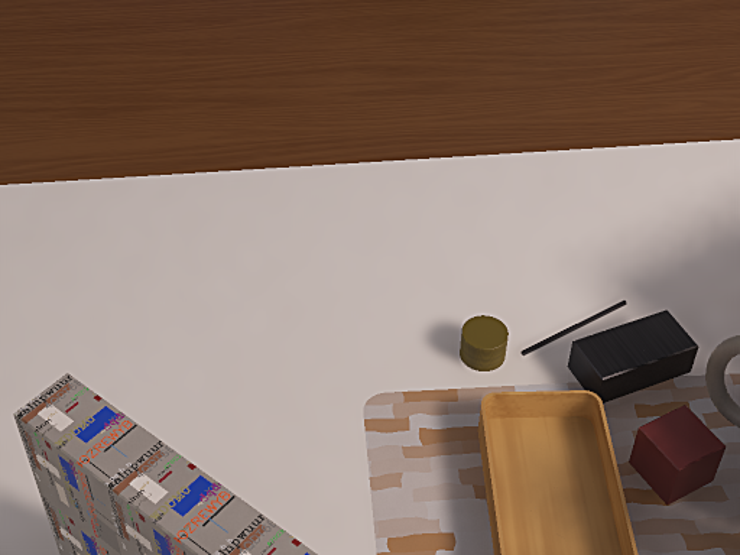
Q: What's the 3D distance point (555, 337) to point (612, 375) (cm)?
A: 5.8 cm
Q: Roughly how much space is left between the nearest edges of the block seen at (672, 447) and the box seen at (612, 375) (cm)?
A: 3.8 cm
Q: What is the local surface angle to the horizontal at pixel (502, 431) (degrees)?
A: 0 degrees
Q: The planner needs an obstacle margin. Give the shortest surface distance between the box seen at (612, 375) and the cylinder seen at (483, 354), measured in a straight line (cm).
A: 3.7 cm
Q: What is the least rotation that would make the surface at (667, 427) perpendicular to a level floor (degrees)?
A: 90 degrees
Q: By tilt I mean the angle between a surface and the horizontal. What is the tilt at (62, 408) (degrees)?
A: 0 degrees
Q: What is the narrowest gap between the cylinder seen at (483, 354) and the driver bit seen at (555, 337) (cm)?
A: 0.9 cm
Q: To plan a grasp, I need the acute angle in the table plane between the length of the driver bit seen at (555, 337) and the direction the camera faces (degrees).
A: 57 degrees
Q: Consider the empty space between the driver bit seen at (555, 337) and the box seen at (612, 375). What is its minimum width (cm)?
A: 2.0 cm
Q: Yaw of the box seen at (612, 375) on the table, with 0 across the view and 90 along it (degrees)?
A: 24 degrees
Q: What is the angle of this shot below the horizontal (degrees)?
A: 44 degrees
